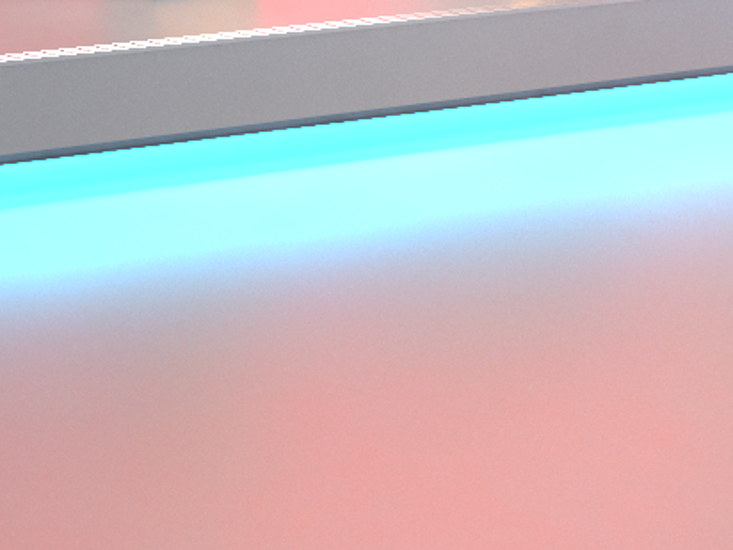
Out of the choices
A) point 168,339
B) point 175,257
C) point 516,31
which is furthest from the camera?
point 516,31

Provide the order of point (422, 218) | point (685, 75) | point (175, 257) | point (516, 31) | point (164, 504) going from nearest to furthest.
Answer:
point (164, 504) < point (175, 257) < point (422, 218) < point (516, 31) < point (685, 75)

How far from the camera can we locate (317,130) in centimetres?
284

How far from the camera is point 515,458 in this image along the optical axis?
75.8 inches

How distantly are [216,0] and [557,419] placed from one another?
1.06m

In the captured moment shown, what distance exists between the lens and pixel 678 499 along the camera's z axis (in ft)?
6.11

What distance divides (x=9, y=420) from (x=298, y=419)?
36cm

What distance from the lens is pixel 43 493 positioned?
72.0 inches

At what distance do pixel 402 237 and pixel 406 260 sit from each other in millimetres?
81

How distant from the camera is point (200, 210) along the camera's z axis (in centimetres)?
253

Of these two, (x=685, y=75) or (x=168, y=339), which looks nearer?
(x=168, y=339)

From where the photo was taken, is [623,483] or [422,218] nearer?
[623,483]

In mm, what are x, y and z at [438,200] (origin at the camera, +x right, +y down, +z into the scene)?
(118, -123, 2594)

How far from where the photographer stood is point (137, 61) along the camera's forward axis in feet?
8.10

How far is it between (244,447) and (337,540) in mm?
215

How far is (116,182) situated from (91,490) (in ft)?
2.89

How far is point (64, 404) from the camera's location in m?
2.00

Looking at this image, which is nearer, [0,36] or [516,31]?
[0,36]

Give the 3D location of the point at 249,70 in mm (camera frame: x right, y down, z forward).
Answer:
(-188, -330, 2550)

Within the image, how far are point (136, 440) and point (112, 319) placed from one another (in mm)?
311

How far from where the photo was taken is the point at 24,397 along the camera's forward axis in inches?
79.2

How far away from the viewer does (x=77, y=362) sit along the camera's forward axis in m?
2.09

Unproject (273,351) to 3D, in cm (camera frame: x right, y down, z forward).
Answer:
(-13, 10, 214)
